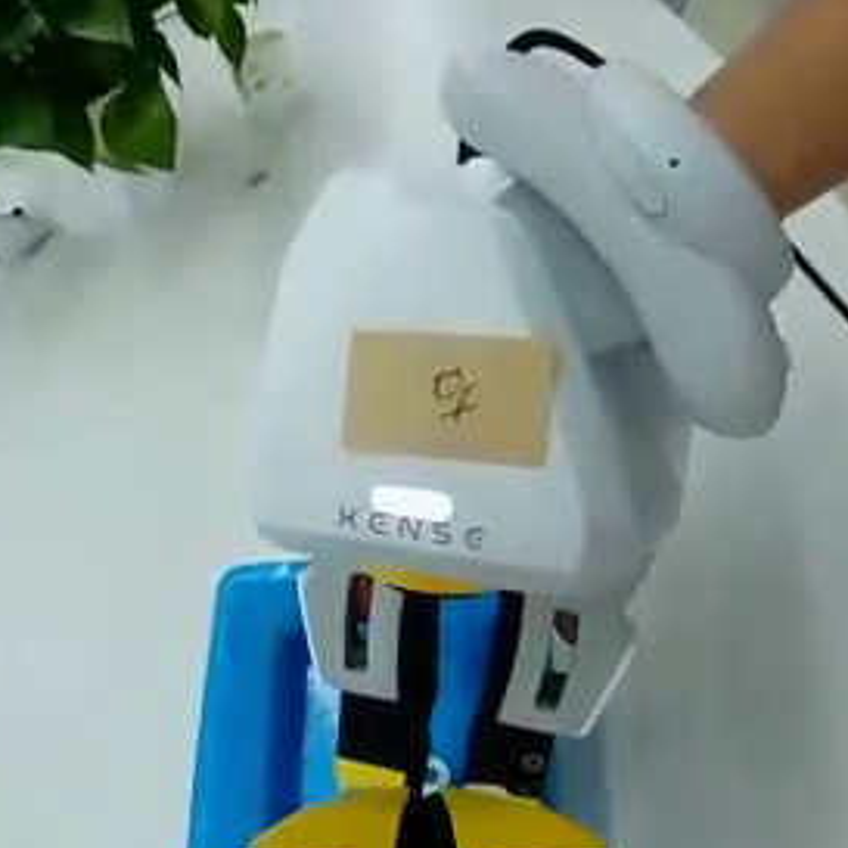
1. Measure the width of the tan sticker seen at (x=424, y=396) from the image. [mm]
roughly 15 mm
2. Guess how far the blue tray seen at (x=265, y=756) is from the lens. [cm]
roughly 24.3 cm
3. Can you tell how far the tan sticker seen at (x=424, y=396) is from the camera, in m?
roughly 0.079 m
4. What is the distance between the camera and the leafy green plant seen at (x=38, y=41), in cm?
roughly 30.7 cm
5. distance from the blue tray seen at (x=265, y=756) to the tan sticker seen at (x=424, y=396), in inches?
roughly 8.3 in
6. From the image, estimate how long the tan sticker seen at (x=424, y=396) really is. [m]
roughly 0.025 m
